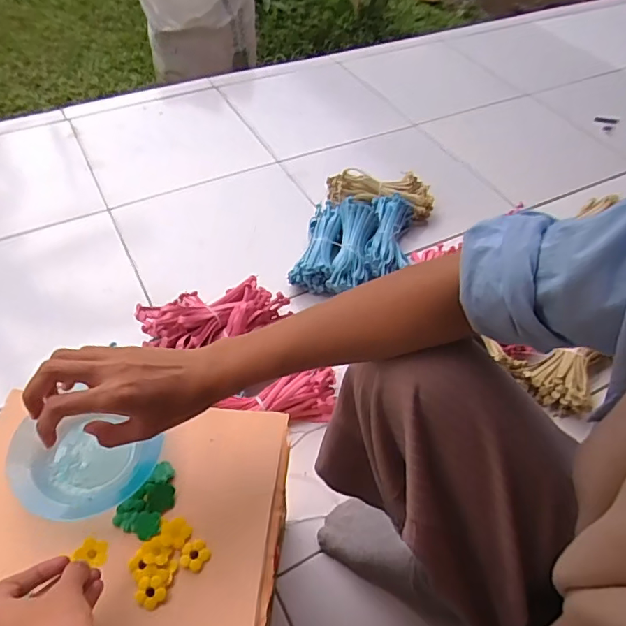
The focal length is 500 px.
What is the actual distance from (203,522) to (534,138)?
3.900 ft

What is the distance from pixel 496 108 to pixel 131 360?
1.17 meters

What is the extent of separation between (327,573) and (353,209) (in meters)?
0.60

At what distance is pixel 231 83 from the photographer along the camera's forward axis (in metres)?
1.34

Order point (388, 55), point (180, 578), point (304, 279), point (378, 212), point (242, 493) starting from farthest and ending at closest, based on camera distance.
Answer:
point (388, 55) > point (378, 212) > point (304, 279) > point (242, 493) > point (180, 578)

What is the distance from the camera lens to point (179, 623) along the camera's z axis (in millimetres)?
378

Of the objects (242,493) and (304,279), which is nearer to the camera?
(242,493)

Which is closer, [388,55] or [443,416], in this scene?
[443,416]

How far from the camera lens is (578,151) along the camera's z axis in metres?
1.24

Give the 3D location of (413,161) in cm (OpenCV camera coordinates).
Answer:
(24.8, -37.1, 122.6)

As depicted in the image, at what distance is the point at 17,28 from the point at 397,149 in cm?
182.4

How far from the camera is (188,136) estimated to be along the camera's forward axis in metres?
1.28

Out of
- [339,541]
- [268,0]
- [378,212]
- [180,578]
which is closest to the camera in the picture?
[180,578]

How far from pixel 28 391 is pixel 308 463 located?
43.0cm

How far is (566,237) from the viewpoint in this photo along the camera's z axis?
0.29 metres

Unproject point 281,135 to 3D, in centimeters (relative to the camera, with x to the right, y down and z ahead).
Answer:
(-9.5, -52.8, 149.0)

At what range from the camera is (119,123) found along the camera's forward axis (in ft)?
3.84

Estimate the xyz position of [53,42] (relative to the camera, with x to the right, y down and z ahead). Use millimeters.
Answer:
(-1006, -1047, 1937)

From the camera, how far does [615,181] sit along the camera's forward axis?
3.697ft

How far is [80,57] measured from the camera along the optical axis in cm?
190.4

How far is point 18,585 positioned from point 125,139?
1036 millimetres

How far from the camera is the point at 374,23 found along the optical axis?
203.9cm

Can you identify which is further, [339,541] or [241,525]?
[339,541]
